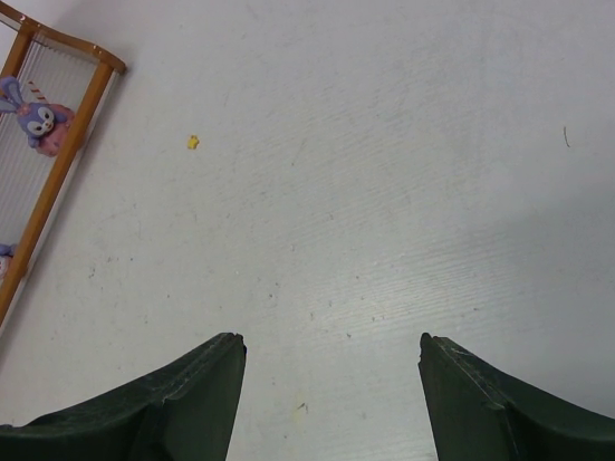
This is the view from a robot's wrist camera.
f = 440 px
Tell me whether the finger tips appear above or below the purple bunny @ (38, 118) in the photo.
In the photo, the finger tips are below the purple bunny @ (38, 118).
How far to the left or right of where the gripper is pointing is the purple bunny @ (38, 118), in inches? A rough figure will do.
Should be 11 in to the left.
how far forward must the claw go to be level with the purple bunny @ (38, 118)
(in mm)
I'd say 305 mm.
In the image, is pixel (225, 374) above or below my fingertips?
In the image, pixel (225, 374) is below the fingertips.
